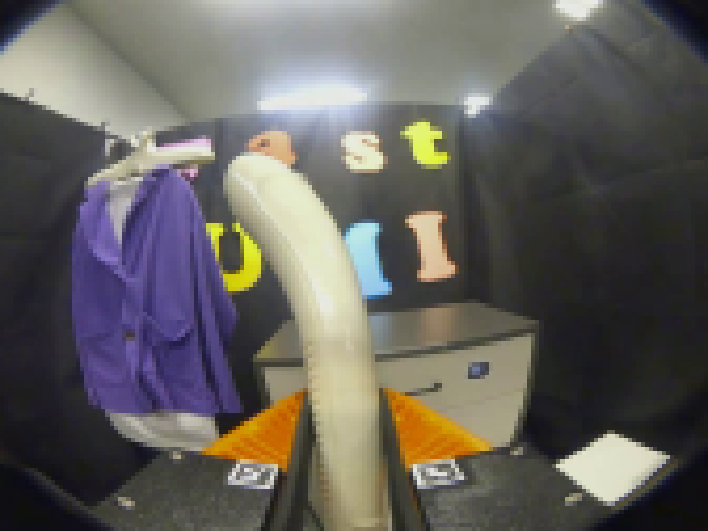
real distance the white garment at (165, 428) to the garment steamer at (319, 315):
22.9 inches
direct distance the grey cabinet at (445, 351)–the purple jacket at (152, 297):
20.6 inches
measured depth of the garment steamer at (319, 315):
5.0 inches
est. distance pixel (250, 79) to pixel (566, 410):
136.6 inches
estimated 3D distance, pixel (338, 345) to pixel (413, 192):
41.9 inches
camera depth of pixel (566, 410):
23.5 inches
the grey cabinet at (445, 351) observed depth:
17.0 inches
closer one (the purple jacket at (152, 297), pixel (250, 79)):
the purple jacket at (152, 297)
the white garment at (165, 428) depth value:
16.4 inches
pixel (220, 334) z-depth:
20.3 inches
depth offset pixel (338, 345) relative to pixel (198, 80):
-75.0 inches
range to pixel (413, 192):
43.2 inches
